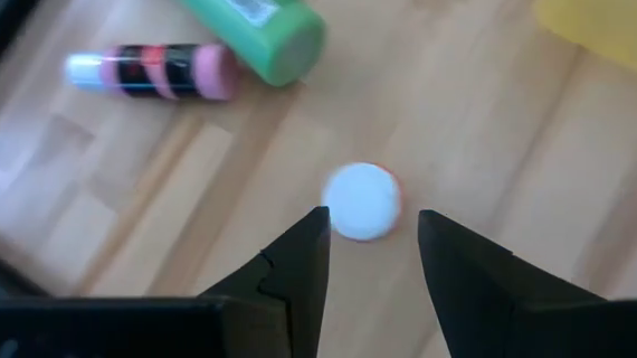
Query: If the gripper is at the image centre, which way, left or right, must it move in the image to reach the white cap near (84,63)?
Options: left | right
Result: left
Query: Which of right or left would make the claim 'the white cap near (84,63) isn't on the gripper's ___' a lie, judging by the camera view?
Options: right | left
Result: left
